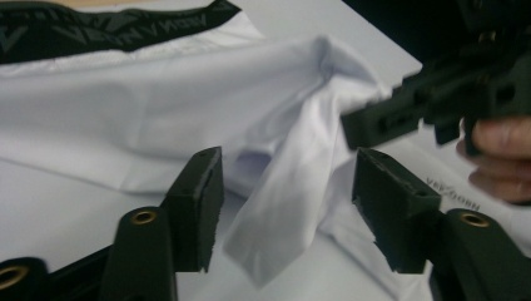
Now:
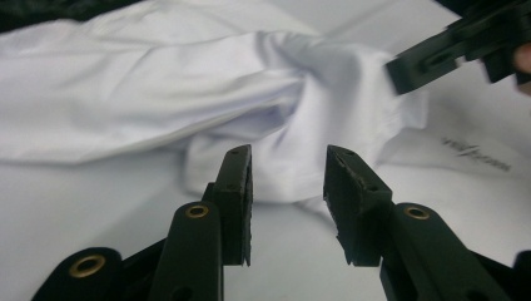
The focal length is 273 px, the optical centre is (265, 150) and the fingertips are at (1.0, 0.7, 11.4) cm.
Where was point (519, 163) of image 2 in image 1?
[485, 204]
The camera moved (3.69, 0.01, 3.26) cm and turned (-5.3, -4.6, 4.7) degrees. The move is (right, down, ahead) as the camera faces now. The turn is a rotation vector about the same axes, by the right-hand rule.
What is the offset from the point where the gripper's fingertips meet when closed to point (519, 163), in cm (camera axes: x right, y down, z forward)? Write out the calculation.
Same point in image 1: (485, 204)
Lens distortion: small
Without the rotation = (485, 204) rotated by (5.3, 4.6, -4.7) degrees = (524, 161)
Disparity in x = 524 − 519 = 5 px, too small to triangulate
Estimated depth ≈ 25.5 cm
Right of the camera ≈ 23.9 cm
Down from the camera ≈ 1.2 cm
From the fingertips = (right, down, depth) − fingertips = (23.9, 1.2, 25.5) − (1.0, 0.7, 11.4) = (22.9, 0.5, 14.1) cm
Is that point where the fingertips would close? no
